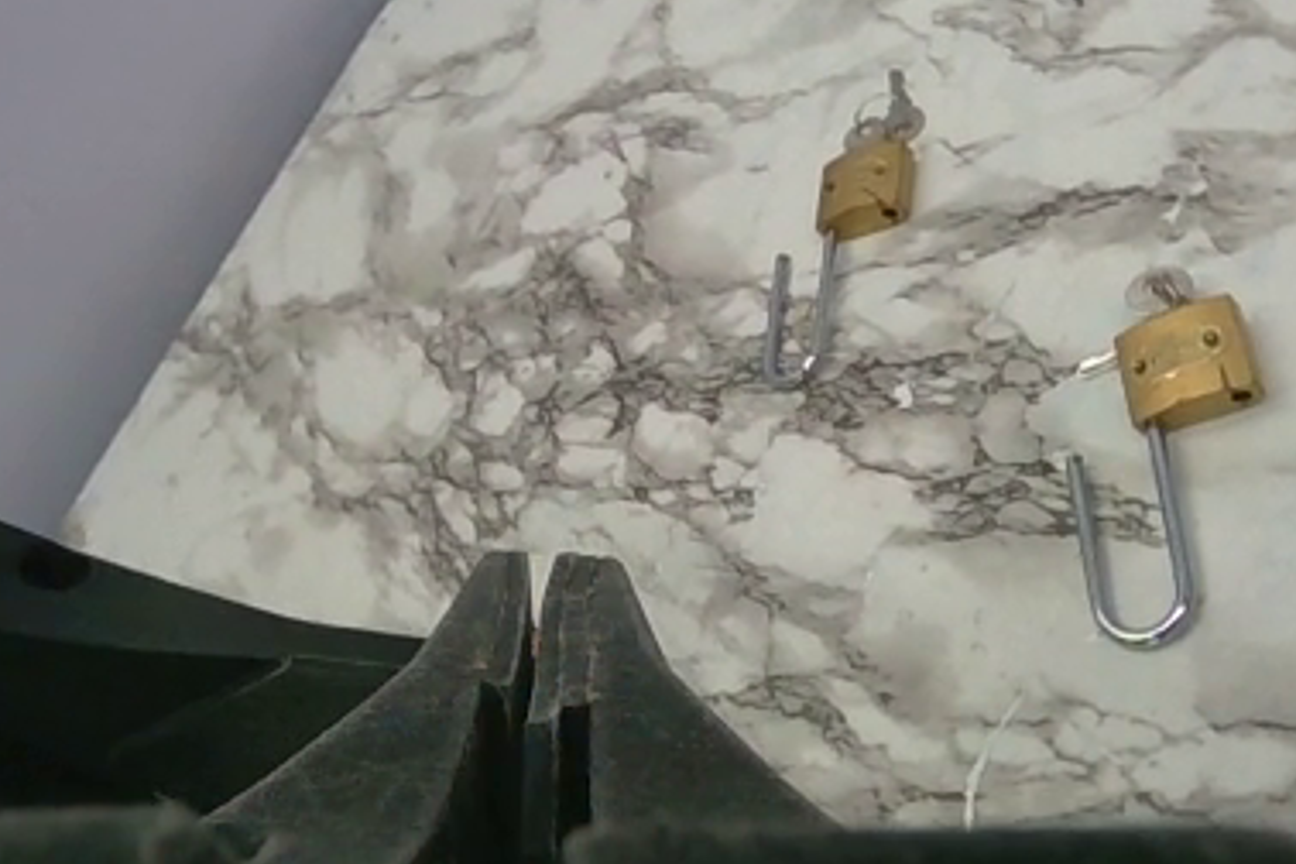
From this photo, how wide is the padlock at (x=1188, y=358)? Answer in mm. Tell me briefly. From the image, the width of the padlock at (x=1188, y=358) is estimated at 28 mm.
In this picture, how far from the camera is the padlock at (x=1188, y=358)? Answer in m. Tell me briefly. From the viewpoint of this photo, the padlock at (x=1188, y=358) is 0.320 m away.
